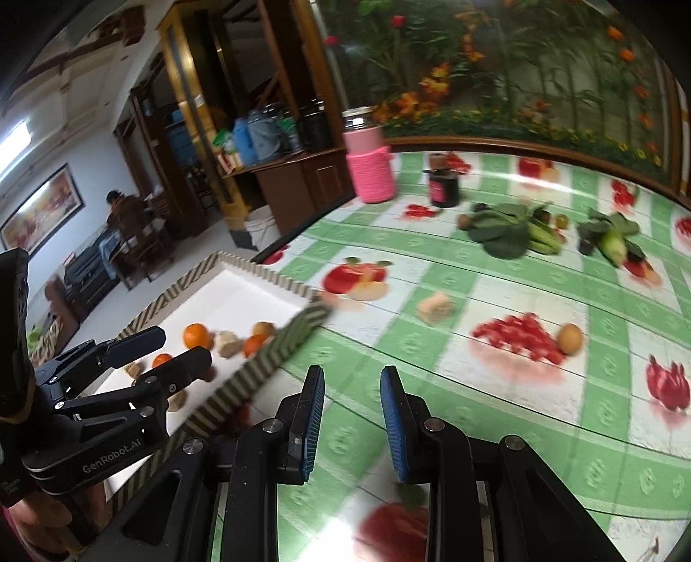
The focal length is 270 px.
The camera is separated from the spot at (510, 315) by 0.22 metres.
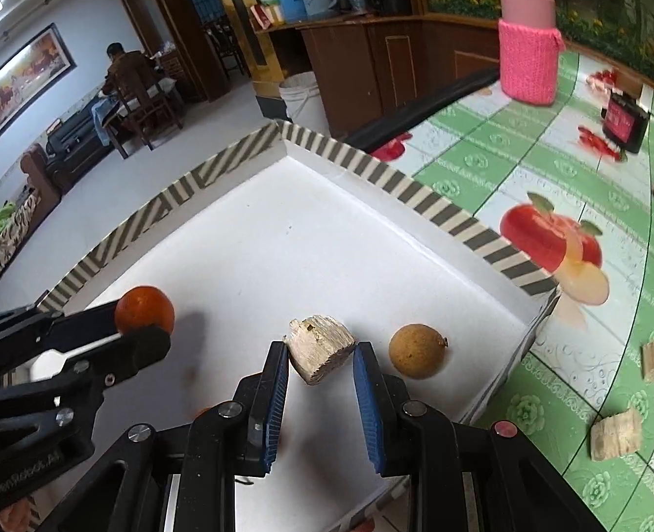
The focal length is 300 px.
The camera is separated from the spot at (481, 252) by 0.14 metres.
